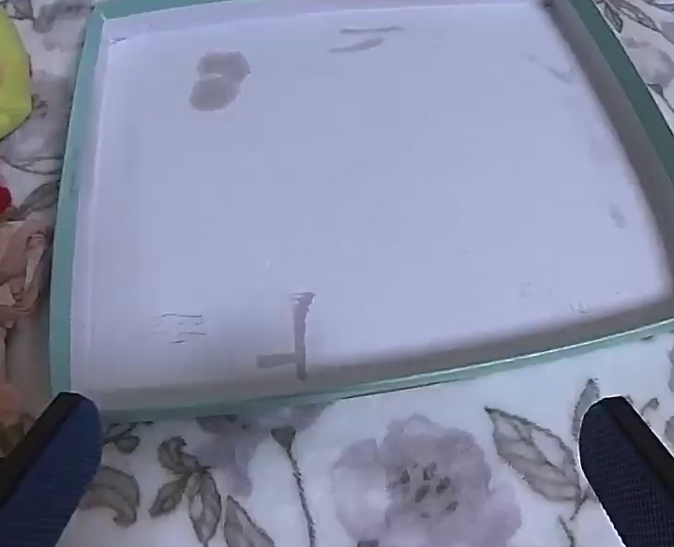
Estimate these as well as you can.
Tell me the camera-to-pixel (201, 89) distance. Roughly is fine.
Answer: about 0.30 metres
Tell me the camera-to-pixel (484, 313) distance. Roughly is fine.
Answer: about 0.25 metres
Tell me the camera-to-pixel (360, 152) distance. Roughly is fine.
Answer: about 0.28 metres
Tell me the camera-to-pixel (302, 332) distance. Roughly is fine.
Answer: about 0.24 metres
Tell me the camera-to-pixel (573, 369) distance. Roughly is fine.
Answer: about 0.24 metres
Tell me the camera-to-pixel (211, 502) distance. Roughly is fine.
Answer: about 0.21 metres
